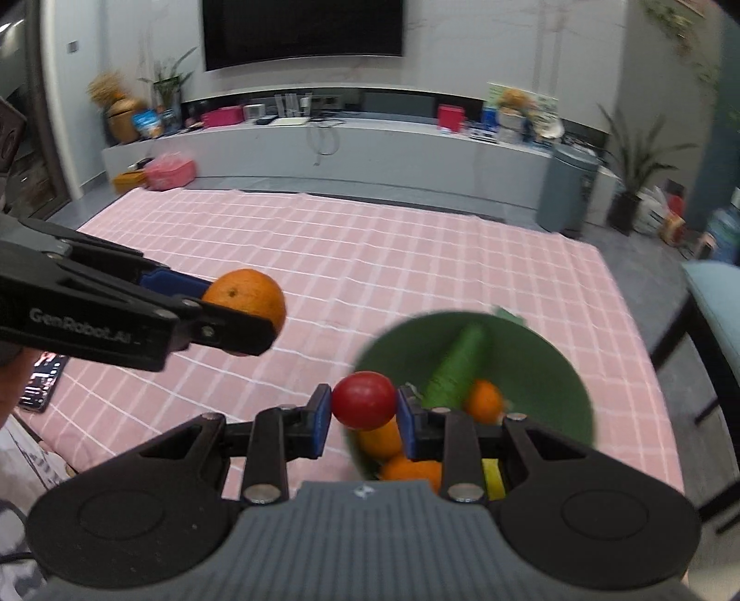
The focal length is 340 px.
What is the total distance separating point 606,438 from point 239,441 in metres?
0.35

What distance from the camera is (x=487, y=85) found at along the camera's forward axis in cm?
147.2

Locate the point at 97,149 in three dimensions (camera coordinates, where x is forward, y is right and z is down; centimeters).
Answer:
(195.7, -224.8, -132.9)

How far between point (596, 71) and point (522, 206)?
943 mm

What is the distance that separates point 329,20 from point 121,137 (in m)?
1.69

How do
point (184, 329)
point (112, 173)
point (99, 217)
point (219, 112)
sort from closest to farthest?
point (184, 329) < point (99, 217) < point (219, 112) < point (112, 173)

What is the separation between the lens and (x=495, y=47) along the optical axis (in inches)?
51.55

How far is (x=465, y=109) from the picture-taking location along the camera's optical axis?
1.63m

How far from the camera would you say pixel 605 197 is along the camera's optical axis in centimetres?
142.9

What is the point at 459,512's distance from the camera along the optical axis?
0.160 feet

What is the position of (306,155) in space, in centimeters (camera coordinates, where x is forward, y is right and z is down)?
(172.7, -34.1, -83.9)

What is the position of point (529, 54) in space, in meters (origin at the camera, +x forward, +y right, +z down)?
(1.278, 0.833, -1.323)

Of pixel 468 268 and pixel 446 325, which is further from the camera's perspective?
pixel 468 268

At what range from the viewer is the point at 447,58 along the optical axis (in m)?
1.42

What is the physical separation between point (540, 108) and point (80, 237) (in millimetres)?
1958

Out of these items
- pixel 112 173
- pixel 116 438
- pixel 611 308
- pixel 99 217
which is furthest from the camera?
pixel 112 173

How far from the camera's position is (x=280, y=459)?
0.238ft

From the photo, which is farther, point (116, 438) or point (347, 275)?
point (347, 275)

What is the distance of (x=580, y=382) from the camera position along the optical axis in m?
0.24

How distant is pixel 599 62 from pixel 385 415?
209.5 cm

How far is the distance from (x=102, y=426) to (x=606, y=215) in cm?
210.2

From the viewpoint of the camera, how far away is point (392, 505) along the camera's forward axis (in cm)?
5.0

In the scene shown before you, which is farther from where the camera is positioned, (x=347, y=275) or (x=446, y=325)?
(x=347, y=275)
